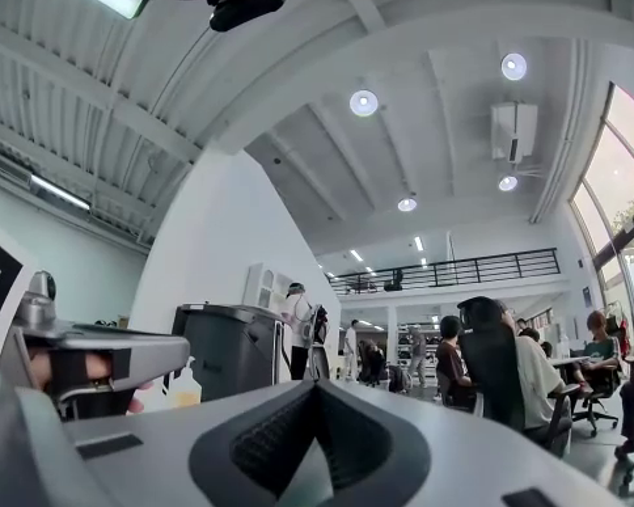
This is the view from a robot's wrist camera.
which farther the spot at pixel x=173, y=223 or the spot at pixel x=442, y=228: the spot at pixel x=442, y=228
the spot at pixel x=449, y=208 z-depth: 5.89 m
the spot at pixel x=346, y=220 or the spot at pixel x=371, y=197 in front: the spot at pixel x=371, y=197
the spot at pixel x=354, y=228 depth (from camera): 7.67 m
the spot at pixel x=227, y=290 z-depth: 2.29 m
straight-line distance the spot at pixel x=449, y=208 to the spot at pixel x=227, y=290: 6.88 m
